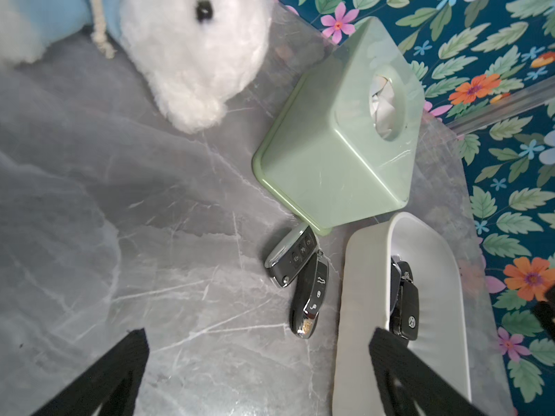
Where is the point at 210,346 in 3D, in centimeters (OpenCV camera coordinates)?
(-5.4, 10.3, 18.1)

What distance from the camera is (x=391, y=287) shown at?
289 mm

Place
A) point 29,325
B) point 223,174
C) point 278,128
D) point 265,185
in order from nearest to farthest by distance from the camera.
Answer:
1. point 29,325
2. point 223,174
3. point 265,185
4. point 278,128

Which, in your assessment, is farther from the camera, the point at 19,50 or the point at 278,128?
the point at 278,128

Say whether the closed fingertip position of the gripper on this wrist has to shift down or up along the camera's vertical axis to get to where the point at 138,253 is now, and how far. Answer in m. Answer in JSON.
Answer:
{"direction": "up", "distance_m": 0.020}

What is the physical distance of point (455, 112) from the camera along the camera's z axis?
0.629 meters

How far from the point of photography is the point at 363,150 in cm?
18.5

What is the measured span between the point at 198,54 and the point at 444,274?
1.235 feet

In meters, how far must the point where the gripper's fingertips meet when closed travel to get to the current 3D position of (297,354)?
0.157

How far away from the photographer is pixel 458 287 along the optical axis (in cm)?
31.8

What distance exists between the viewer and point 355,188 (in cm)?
20.4

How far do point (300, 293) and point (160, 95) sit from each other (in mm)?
205

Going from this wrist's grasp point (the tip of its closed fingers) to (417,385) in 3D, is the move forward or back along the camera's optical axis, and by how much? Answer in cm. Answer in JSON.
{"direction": "back", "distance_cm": 2.4}

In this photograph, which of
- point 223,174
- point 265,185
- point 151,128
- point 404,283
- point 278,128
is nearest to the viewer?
point 151,128

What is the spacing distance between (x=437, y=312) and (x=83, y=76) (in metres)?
0.451

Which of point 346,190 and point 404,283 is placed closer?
point 346,190

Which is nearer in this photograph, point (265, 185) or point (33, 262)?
point (33, 262)

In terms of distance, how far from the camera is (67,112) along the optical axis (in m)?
0.156

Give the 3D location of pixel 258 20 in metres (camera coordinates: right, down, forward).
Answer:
(-0.015, -0.128, 0.170)

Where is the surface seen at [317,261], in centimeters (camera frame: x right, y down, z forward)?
(4.0, 5.3, 24.5)

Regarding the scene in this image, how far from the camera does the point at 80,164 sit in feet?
0.509

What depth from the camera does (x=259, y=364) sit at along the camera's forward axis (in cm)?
20.2

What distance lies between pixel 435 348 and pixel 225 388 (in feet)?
0.904

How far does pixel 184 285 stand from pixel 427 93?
639mm

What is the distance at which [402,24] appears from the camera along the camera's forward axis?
403 millimetres

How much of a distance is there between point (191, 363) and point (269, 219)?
13.3 cm

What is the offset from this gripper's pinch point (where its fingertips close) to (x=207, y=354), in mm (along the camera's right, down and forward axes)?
(-50, 57, 85)
